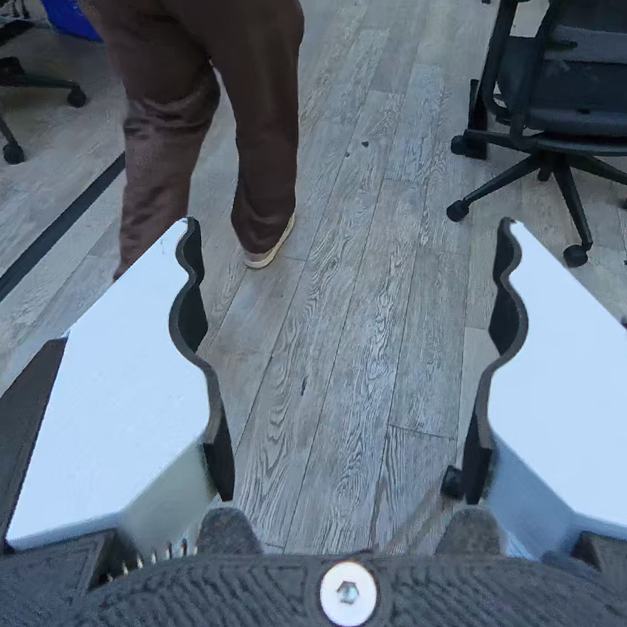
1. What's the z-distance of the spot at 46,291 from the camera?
1.45 m
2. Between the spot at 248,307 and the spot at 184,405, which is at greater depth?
the spot at 248,307
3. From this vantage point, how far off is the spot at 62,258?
1.52 m
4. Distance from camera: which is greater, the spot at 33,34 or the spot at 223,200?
the spot at 33,34
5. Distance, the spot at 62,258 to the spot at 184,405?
1.64 m
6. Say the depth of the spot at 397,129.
1.88 m
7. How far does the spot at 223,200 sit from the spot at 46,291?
0.60 m
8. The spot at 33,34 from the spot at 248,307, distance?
2.10 m
